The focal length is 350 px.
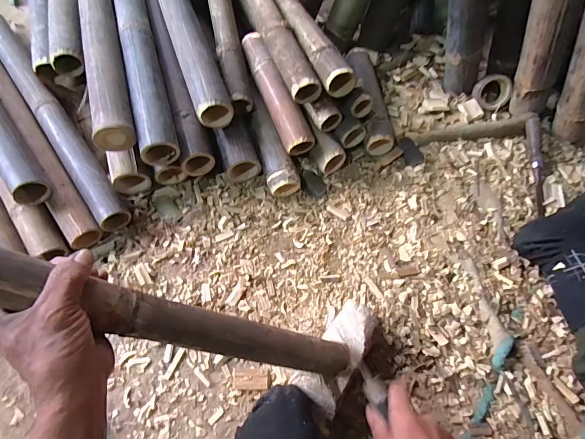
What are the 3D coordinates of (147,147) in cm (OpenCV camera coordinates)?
(-23.0, -11.4, 55.9)

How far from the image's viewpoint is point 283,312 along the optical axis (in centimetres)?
60.0

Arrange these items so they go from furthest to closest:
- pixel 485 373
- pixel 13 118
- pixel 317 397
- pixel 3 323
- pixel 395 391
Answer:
1. pixel 13 118
2. pixel 485 373
3. pixel 317 397
4. pixel 395 391
5. pixel 3 323

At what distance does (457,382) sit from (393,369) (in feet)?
0.337

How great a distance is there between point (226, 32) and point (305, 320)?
22.34 inches

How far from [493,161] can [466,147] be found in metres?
0.058

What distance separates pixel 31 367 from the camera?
0.281 metres

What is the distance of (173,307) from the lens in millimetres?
373

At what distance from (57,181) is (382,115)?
0.616 meters

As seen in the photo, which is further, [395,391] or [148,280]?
[148,280]

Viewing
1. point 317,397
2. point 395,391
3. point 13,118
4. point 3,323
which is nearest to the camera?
point 3,323

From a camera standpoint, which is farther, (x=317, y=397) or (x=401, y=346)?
(x=401, y=346)

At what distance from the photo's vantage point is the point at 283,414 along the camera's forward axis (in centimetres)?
46.5

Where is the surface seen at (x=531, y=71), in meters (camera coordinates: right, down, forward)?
(0.455, -0.282, 0.674)

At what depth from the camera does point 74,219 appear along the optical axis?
59.7cm

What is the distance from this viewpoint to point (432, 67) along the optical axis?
83.8cm

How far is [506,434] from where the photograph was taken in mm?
537

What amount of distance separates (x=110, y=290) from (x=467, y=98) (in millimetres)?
786

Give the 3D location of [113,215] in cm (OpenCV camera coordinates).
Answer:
(-30.8, -0.7, 60.5)

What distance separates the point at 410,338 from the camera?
58.0cm

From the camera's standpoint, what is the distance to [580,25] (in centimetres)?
58.9

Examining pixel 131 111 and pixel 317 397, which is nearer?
pixel 317 397

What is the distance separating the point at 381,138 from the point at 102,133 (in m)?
0.483
